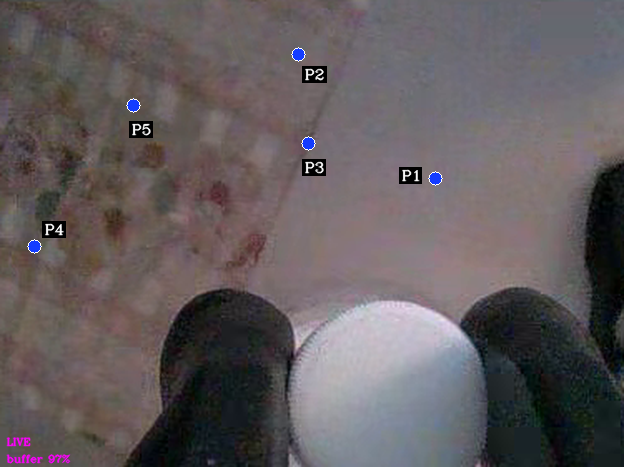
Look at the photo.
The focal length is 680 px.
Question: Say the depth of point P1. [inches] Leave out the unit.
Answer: 24.5

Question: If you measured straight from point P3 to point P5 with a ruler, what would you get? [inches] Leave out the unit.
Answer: 7.0

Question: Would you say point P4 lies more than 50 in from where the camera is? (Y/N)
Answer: N

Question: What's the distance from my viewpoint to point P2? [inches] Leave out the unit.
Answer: 25.1

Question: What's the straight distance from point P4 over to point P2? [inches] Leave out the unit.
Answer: 13.4

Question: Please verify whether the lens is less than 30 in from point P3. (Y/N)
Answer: Y

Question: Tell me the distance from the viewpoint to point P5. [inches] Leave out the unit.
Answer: 26.6

